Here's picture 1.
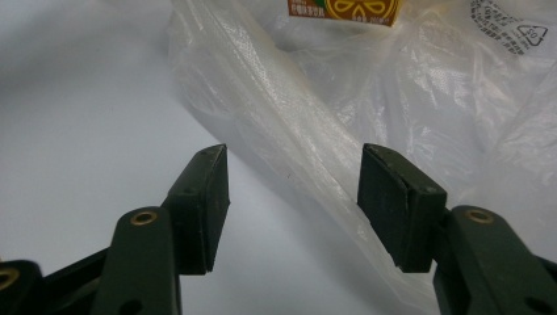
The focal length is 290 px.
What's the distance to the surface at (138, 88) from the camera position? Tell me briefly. The depth is 22.8 centimetres.
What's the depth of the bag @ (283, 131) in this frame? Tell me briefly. 17.7 centimetres.
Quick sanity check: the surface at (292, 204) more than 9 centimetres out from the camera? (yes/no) yes
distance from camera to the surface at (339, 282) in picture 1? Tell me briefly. I'd say 14.3 centimetres.
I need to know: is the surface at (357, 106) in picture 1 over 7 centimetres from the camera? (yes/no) yes
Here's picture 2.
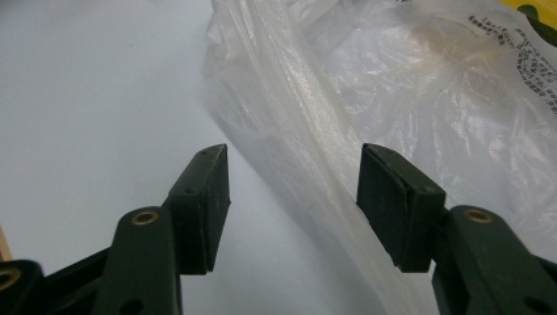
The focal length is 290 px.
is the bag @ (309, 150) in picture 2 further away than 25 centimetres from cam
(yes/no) no
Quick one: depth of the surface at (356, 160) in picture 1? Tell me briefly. 16.3 centimetres, roughly.
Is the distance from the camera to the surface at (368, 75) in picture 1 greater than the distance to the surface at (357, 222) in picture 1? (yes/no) yes
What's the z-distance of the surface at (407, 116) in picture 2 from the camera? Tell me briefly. About 18.2 centimetres.
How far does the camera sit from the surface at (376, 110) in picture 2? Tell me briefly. That's 18.6 centimetres.
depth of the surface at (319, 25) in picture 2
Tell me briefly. Approximately 22.3 centimetres.
